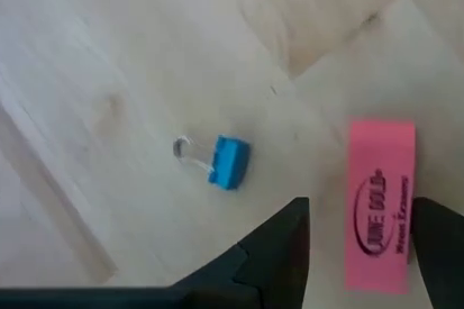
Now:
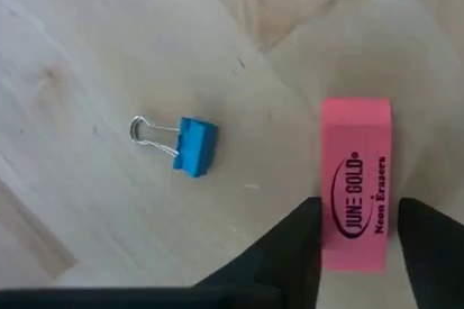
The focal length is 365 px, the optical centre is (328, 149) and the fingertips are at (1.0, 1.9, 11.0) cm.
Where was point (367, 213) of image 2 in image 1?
[388, 231]
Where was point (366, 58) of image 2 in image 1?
[386, 82]
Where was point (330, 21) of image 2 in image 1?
[353, 51]
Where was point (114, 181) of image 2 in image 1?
[157, 195]
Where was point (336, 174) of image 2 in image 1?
[360, 191]
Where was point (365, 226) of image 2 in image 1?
[387, 245]
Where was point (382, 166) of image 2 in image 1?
[404, 186]
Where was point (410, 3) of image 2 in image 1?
[428, 34]
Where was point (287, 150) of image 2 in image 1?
[310, 166]
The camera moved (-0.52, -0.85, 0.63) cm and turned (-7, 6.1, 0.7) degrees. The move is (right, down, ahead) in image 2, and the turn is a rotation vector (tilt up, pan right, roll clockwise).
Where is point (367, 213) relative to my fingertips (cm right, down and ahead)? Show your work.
In image 1: (388, 231)
Lens distortion: small
Without the rotation = (388, 231) rotated by (7, -6.1, -0.7) degrees = (349, 184)
Shift in y = 184 - 213 = -29 px
Pixels from centre = 184 - 149 = 35 px
Depth = (focal length × move down - pixels from centre × move ahead) / shift = (365 × (-0.85) - 35 × 0.63) / (-29) = (-310.25 - 22.05) / (-29) = -332.3 / (-29) = 11.5 cm
Right of the camera = (x - centre x) × depth / focal length = (367 - 328) × 11.5 / 365 = 1.2 cm
Down from the camera = (y - centre y) × depth / focal length = (213 - 149) × 11.5 / 365 = 2.0 cm
Offset = (right, down, depth) - fingertips = (1.2, 2.0, 11.5) - (1.0, 1.9, 11.0) = (0.2, 0.1, 0.5) cm
Would the fingertips close on that exact spot? yes
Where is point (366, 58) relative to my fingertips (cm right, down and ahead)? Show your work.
In image 1: (386, 82)
Lens distortion: small
Without the rotation = (386, 82) rotated by (7, -6.1, -0.7) degrees = (347, 35)
Shift in y = 35 - 58 = -23 px
Pixels from centre = 35 - 149 = -114 px
Depth = (focal length × move down - pixels from centre × move ahead) / shift = (365 × (-0.85) - (-114) × 0.63) / (-23) = (-310.25 - (-71.82)) / (-23) = -238.43 / (-23) = 10.4 cm
Right of the camera = (x - centre x) × depth / focal length = (366 - 328) × 10.4 / 365 = 1.1 cm
Down from the camera = (y - centre y) × depth / focal length = (58 - 149) × 10.4 / 365 = -2.6 cm
Offset = (right, down, depth) - fingertips = (1.1, -2.6, 10.4) - (1.0, 1.9, 11.0) = (0.1, -4.5, -0.6) cm
Would the fingertips close on that exact spot? no
